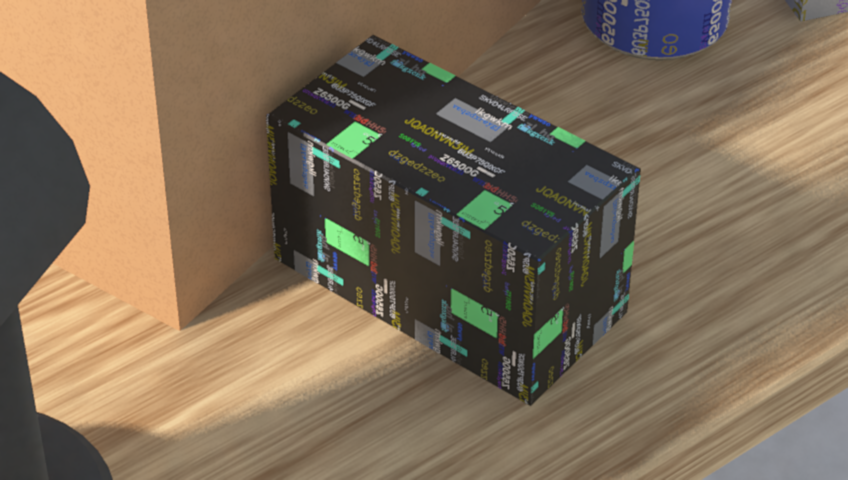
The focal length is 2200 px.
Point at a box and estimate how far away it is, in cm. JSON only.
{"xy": [452, 215], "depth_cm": 78.5}
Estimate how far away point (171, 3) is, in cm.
75.2
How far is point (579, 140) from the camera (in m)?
0.814
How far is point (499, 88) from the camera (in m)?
0.955
